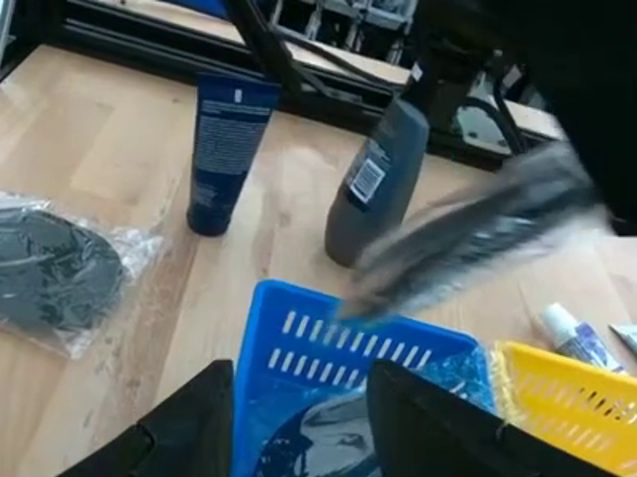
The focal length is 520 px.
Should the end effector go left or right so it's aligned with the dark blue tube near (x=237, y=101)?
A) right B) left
B
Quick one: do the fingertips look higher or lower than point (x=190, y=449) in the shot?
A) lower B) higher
B
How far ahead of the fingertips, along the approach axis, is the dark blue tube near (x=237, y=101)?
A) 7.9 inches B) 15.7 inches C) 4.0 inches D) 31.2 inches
A
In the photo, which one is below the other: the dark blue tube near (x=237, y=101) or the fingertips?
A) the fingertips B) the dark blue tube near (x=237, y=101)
A
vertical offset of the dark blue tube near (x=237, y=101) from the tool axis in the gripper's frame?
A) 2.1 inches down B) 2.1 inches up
B
